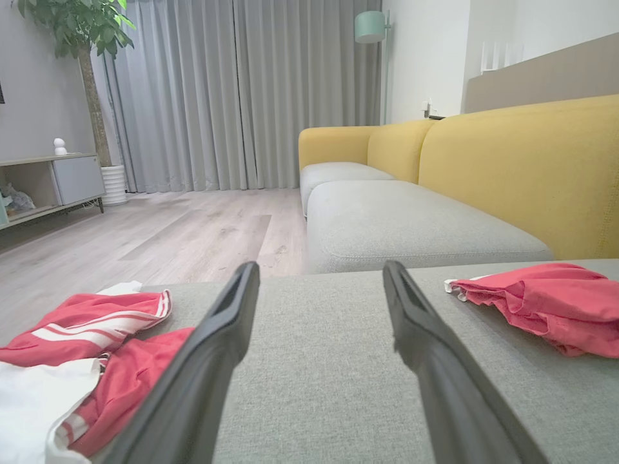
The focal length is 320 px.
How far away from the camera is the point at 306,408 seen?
9.40 inches

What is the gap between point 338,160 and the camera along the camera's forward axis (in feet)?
9.532

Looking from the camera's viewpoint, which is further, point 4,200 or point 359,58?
point 359,58

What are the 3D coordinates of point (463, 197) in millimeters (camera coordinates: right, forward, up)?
(609, 1225, 136)

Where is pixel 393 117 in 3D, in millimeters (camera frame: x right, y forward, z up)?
(827, 3100, 1121)

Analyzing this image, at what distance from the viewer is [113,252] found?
1756mm

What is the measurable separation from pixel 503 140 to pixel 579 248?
0.435 m

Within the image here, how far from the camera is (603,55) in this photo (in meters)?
0.937

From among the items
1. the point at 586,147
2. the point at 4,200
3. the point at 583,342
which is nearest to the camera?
the point at 583,342

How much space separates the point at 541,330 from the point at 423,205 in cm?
75.1

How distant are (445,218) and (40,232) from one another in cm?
261.6

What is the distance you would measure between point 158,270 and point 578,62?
6.087 ft

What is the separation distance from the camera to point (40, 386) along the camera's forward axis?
219mm

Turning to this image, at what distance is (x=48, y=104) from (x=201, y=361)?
345.6 centimetres

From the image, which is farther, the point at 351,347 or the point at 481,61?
the point at 481,61

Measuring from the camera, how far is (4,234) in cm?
213.0

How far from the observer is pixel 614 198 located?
0.636 metres

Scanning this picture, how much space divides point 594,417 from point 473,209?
2.797 ft

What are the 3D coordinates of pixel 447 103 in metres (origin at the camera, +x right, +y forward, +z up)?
(0.871, 1.983, 0.814)

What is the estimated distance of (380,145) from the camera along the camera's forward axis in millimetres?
2408

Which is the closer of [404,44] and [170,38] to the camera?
[404,44]

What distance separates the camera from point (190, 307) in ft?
1.341

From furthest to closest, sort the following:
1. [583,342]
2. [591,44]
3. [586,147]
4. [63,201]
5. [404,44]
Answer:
[404,44]
[63,201]
[591,44]
[586,147]
[583,342]
